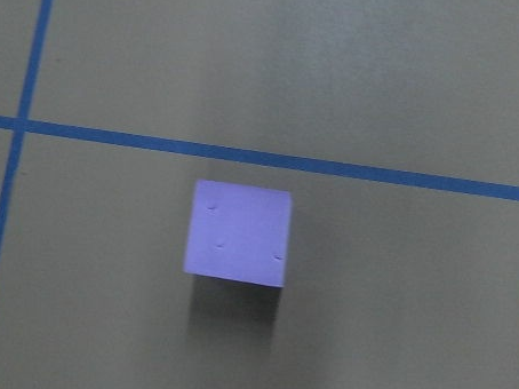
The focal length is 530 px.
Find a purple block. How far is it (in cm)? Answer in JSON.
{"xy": [238, 227], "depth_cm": 32.7}
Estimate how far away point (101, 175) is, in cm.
42.1
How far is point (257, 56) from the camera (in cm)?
41.5
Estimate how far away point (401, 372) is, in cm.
36.9
